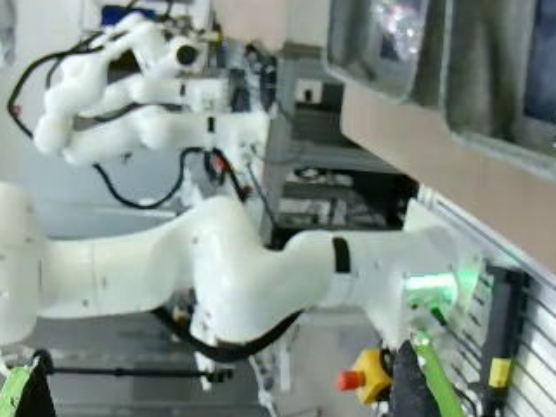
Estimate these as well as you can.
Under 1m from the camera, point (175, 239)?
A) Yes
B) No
A

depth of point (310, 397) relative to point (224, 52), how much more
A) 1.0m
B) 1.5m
A

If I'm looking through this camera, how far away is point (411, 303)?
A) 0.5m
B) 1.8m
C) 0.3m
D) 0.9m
D

